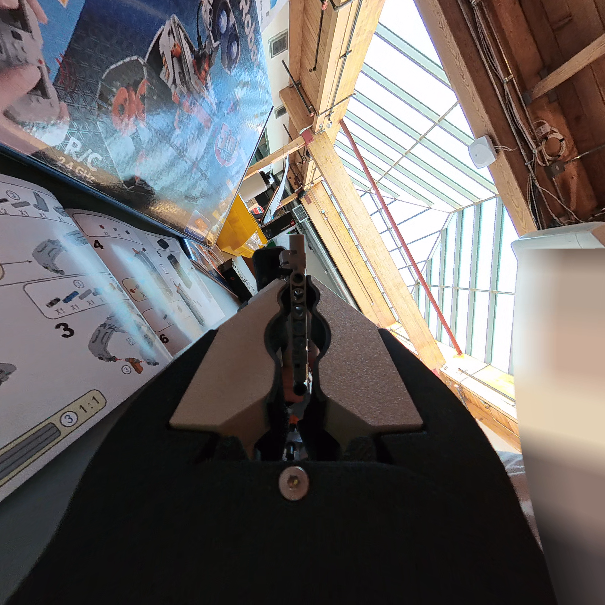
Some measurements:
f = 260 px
Prompt: Of the surface at <569, 46> and the surface at <290, 16>, which sits deeper in the scene?
Response: surface at <290, 16>

Prompt: Of the surface at <64, 363> and the surface at <306, 0>, which sits deeper in the scene?
Response: surface at <306, 0>

Prompt: Of the surface at <398, 371> and the surface at <164, 359>, which sits deeper in the scene?
Response: surface at <164, 359>

Prompt: Is the surface at <172, 281> nearer than 500 mm to the camera or not?
Response: yes

Prompt: Distance, the surface at <398, 371> to the surface at <164, 359>, in mm? Just the number.
Response: 146

Prompt: From the surface at <306, 0>, how far is the surface at <290, 16>, in mm? Just the number.
Response: 402

Prompt: How far from the surface at <64, 363> is the surface at <172, 281>, in mm? Just the number.
Response: 167

